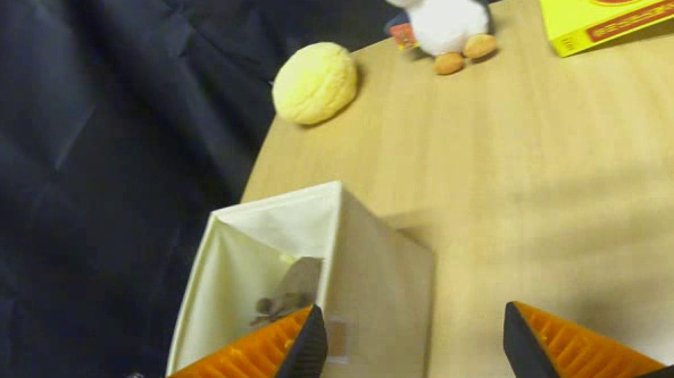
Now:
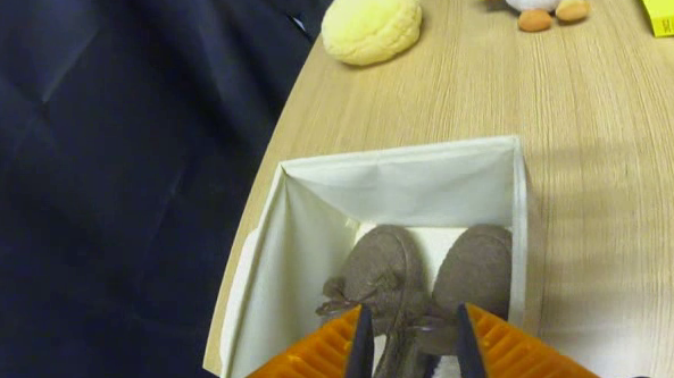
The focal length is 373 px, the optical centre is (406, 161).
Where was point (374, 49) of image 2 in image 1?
[315, 109]
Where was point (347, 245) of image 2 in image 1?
[279, 274]
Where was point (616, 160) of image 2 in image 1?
[510, 186]
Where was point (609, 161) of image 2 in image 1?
[503, 189]
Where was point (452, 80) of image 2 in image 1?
[378, 129]
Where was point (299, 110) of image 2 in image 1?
[265, 168]
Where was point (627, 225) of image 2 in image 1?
[517, 247]
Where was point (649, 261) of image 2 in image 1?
[539, 280]
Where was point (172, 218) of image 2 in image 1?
[177, 267]
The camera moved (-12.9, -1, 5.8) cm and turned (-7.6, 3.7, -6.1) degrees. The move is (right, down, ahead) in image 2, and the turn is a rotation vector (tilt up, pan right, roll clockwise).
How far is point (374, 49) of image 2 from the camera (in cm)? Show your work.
In image 1: (315, 109)
Lens distortion: too large to triangulate
Depth ≈ 50.8 cm
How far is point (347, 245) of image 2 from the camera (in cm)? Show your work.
In image 1: (279, 274)
Lens distortion: too large to triangulate
Depth ≈ 35.6 cm
